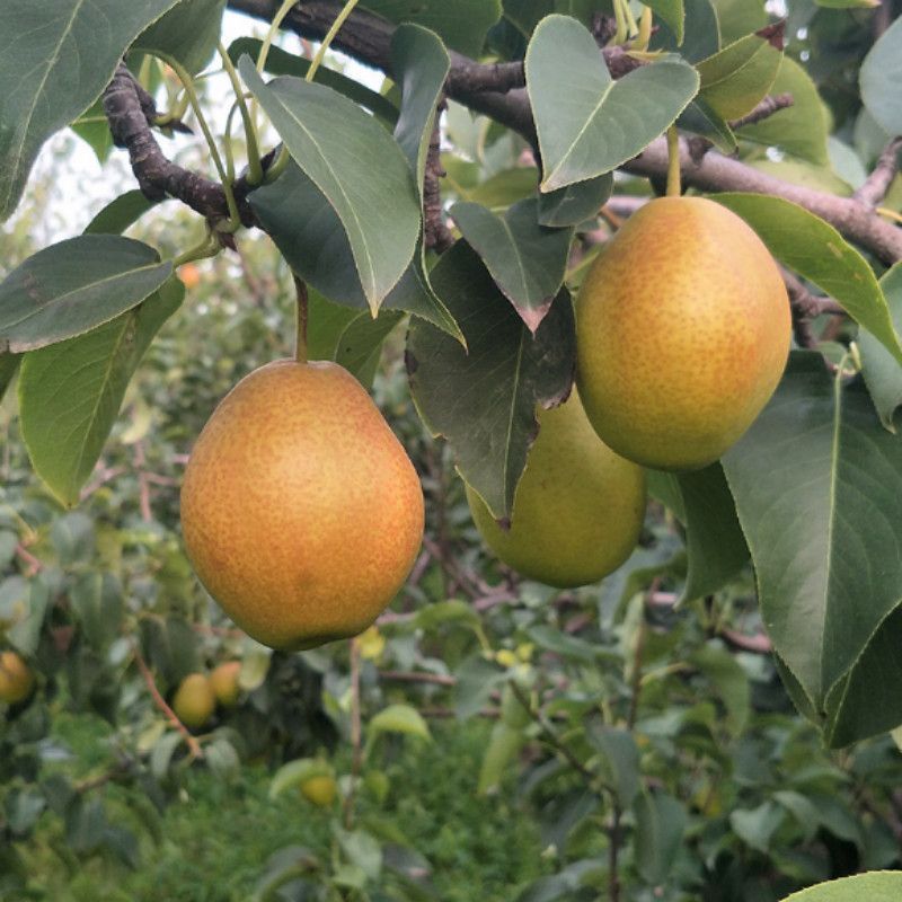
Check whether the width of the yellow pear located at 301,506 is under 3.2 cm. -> No.
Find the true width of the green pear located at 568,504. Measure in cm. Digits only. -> 6.1
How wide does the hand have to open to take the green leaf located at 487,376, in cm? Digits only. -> 4.9
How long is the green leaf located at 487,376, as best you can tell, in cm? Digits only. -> 8.1
